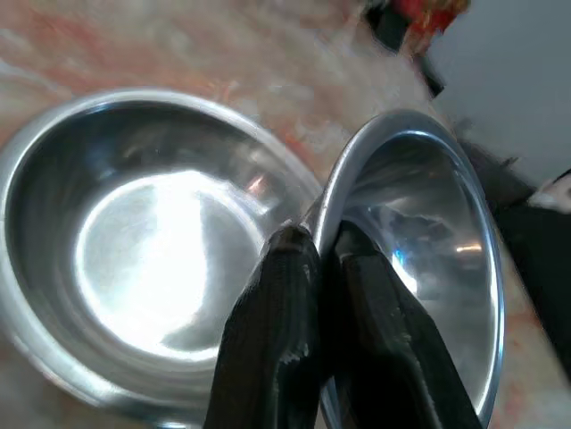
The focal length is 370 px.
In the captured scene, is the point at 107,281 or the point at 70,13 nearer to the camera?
the point at 107,281

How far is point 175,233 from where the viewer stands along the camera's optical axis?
0.196 meters

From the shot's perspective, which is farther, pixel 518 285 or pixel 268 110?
pixel 518 285

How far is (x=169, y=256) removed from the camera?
0.190 m

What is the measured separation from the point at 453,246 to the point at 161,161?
159mm

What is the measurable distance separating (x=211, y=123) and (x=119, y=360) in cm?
12.8

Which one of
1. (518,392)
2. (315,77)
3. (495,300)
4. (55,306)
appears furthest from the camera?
(315,77)

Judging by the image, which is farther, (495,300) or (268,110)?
(268,110)

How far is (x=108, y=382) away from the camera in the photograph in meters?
0.122

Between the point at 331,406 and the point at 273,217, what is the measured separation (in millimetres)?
150

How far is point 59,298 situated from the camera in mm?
144

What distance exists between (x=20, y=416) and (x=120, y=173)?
109mm

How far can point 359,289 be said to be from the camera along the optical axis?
0.067 metres

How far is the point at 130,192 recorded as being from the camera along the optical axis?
0.621 ft

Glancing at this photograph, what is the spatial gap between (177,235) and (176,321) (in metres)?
0.046

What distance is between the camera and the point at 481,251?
169mm

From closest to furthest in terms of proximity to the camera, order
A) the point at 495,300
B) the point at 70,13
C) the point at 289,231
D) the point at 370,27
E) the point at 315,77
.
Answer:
the point at 289,231 → the point at 495,300 → the point at 70,13 → the point at 315,77 → the point at 370,27

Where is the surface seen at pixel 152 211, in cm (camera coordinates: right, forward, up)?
(-7.3, 19.3, 0.2)

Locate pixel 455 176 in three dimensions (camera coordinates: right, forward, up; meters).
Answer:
(0.073, 0.156, 0.017)

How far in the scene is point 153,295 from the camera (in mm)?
176

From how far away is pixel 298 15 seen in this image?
0.484 m

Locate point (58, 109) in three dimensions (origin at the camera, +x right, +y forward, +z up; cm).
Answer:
(-9.9, 15.4, 4.5)

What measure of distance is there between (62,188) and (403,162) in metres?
0.146
